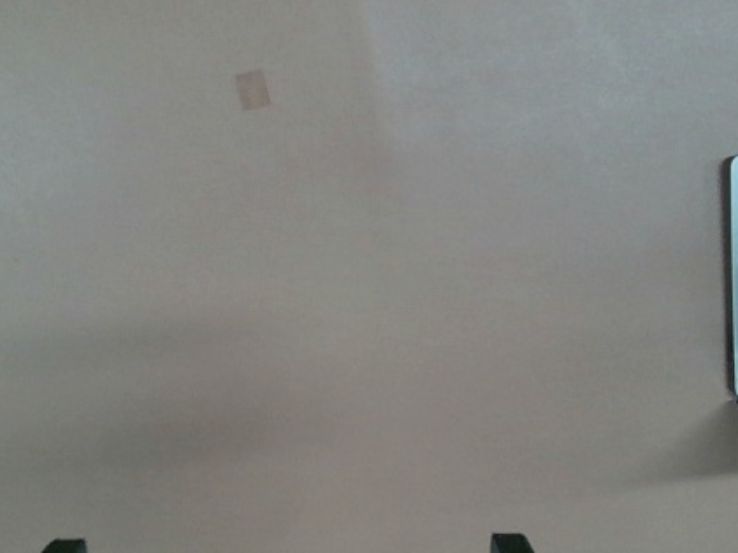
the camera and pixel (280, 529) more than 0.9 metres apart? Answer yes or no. No
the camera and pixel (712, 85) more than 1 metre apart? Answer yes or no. No
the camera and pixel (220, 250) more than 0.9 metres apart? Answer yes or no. No
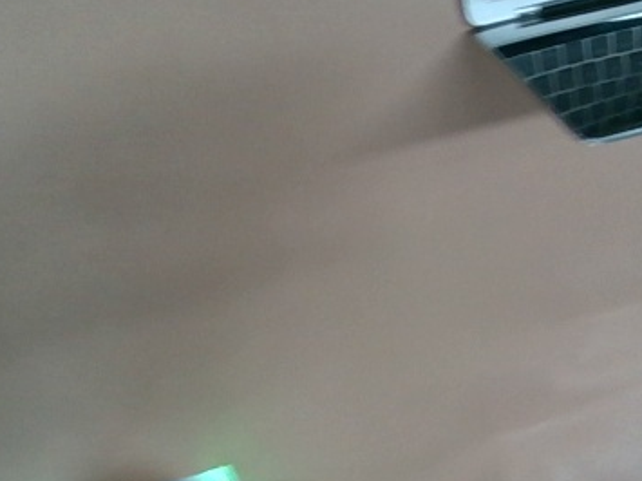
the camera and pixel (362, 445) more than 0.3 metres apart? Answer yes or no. Yes
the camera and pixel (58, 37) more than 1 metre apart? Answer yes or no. No
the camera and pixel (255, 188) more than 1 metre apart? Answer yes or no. No
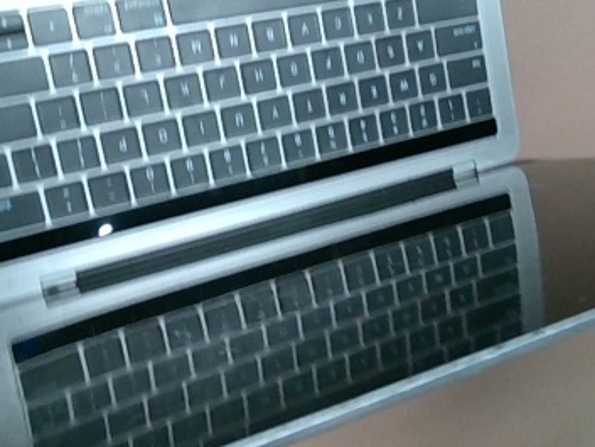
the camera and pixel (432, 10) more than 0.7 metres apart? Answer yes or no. No
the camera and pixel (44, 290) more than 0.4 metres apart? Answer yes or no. No
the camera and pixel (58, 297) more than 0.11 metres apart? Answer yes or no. Yes
